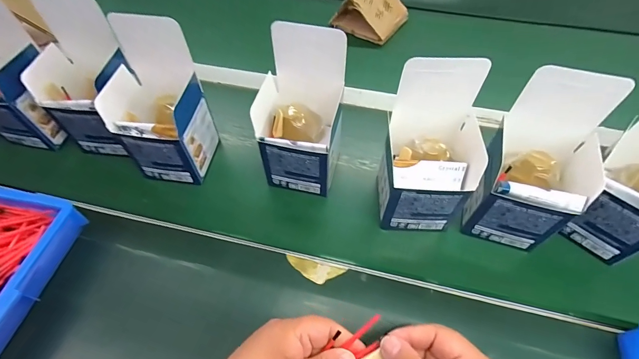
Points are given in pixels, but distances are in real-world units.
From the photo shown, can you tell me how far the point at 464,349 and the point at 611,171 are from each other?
285 millimetres

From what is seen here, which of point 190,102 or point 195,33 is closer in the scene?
point 190,102

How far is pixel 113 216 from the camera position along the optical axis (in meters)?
0.42

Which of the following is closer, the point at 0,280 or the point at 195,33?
the point at 0,280

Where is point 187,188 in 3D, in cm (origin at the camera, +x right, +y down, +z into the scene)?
(-22.6, 1.6, 58.0)

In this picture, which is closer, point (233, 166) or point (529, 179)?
point (529, 179)

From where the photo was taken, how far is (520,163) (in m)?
0.36

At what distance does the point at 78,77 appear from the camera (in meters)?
0.47

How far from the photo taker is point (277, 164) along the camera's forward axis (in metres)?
0.41

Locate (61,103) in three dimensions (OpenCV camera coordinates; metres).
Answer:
(-0.312, -0.092, 0.410)

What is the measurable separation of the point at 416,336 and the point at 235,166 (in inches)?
14.09

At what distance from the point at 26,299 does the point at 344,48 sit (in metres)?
0.41

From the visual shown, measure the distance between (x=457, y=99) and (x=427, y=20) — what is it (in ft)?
2.27

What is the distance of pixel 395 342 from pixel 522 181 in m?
0.22

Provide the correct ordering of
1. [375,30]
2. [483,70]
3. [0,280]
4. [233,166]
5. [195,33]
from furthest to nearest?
[195,33]
[375,30]
[233,166]
[0,280]
[483,70]

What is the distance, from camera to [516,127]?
353 mm

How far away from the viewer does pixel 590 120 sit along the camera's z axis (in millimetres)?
329

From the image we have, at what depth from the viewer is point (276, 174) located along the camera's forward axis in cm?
42.6

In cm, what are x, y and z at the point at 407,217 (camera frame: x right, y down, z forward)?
(10.0, 4.3, 38.5)

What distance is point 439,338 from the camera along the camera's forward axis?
27.4cm

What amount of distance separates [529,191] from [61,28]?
0.58 metres

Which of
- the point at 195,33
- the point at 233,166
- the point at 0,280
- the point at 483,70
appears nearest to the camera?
the point at 483,70

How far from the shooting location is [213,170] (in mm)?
543
